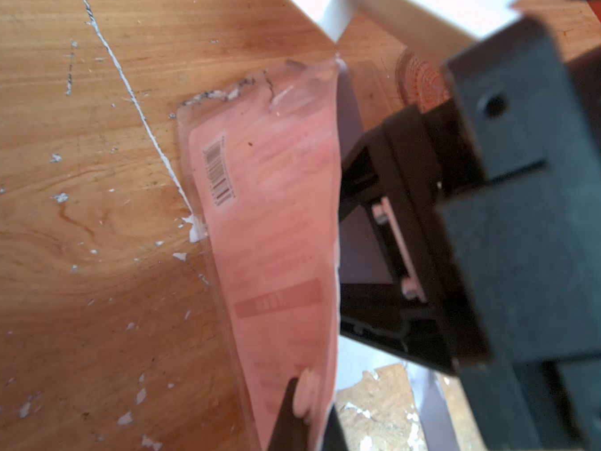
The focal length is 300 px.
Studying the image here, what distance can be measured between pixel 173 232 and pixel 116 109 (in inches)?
2.63

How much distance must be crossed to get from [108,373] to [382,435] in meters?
0.125

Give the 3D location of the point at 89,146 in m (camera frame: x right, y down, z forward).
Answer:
(-0.099, -0.035, 0.142)

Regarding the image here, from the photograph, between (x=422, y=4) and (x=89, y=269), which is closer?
(x=422, y=4)

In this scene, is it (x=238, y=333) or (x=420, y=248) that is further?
(x=238, y=333)

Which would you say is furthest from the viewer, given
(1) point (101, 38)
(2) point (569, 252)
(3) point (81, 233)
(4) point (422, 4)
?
(1) point (101, 38)

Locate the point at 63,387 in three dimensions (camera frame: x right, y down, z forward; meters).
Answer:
(-0.089, 0.057, 0.114)

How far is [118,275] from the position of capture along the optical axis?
130mm

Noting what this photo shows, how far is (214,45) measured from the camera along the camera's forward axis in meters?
0.181

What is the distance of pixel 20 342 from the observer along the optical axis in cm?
11.4

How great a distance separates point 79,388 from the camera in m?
0.116

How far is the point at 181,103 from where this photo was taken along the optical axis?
16.3cm

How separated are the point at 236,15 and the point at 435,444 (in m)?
0.260

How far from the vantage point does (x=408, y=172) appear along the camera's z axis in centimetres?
8.4

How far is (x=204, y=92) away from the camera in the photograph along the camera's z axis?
0.170 meters

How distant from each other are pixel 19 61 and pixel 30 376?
0.134 metres

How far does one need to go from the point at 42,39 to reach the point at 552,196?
8.49 inches

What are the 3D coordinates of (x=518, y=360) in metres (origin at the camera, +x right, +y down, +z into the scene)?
(0.043, 0.025, 0.059)

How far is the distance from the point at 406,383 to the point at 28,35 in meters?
0.252

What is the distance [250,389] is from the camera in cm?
13.1

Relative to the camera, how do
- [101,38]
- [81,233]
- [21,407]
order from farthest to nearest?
[101,38], [81,233], [21,407]

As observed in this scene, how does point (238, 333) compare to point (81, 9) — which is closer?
point (238, 333)

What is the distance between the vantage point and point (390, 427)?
146 millimetres
